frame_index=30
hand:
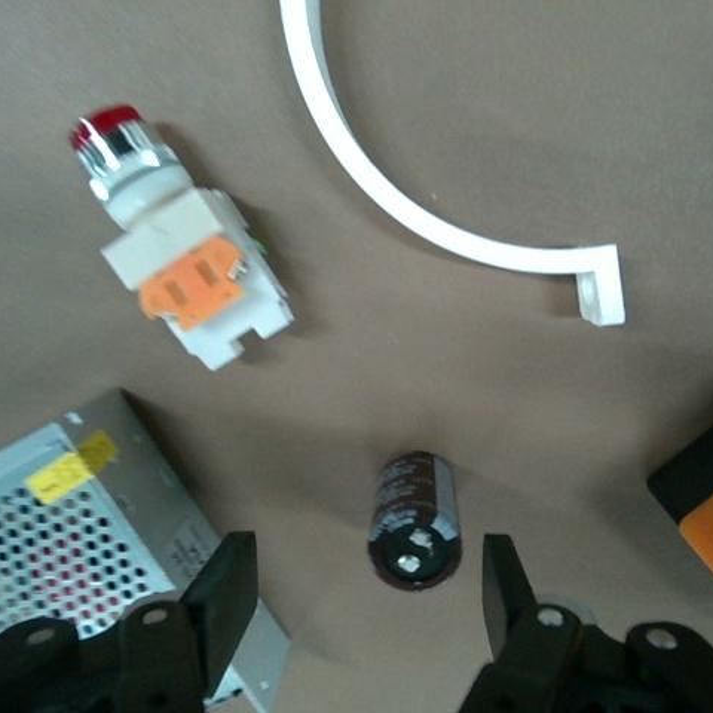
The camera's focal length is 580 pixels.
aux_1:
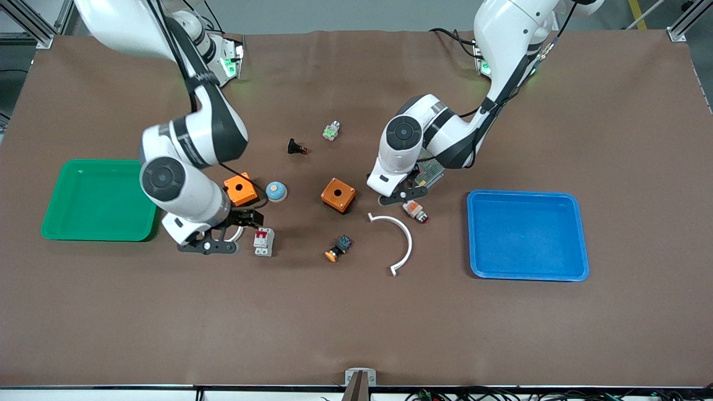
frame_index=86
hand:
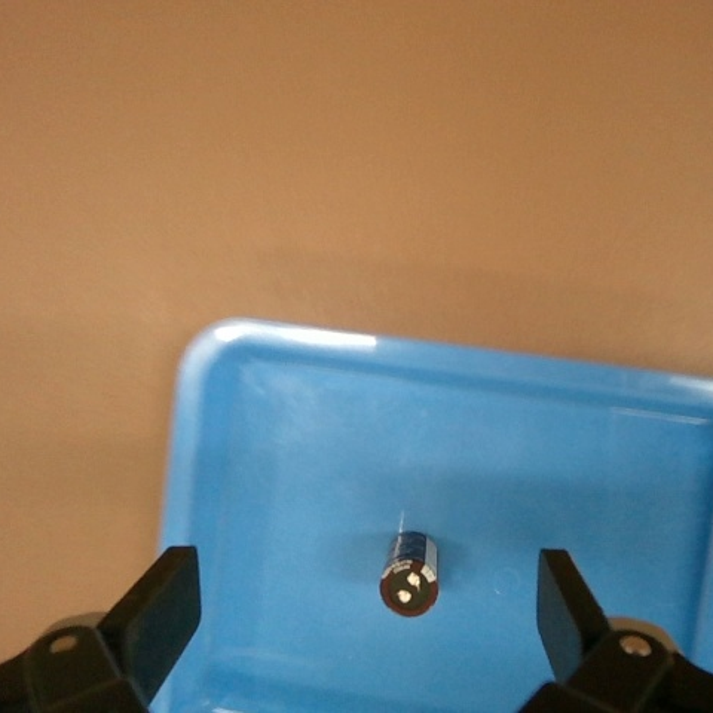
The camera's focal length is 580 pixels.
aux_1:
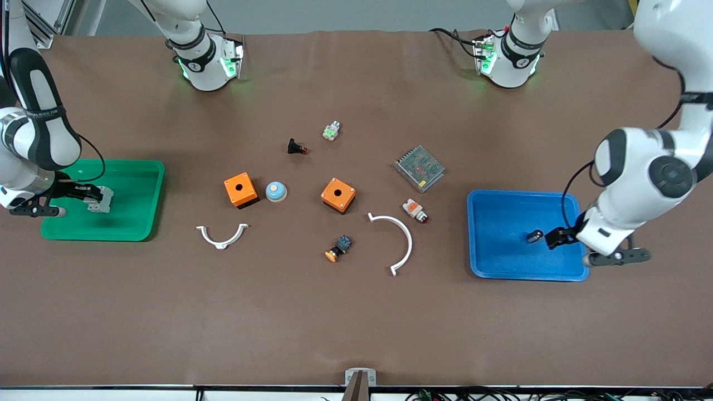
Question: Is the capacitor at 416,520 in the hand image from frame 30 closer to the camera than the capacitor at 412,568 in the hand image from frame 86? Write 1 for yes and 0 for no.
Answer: 1

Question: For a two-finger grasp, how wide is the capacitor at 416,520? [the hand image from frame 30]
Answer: ~0.027 m

